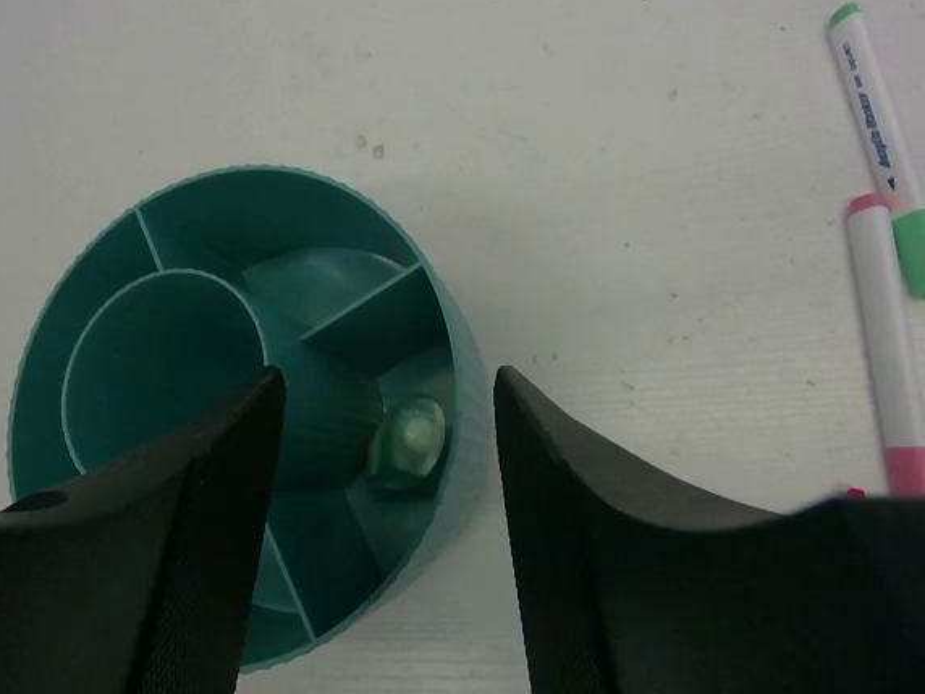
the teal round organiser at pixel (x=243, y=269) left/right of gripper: left
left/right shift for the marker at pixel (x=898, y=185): right: 19 centimeters
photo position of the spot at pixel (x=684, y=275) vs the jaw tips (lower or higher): higher
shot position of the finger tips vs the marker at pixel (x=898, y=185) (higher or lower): lower
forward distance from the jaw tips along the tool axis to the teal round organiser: 10 centimeters
